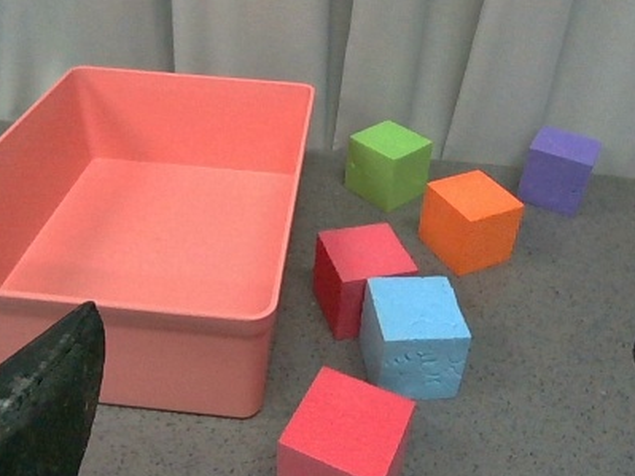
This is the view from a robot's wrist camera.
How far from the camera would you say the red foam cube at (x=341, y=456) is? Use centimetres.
33.0 cm.
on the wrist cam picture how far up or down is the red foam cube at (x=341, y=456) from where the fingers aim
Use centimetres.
Down by 20.8 cm.
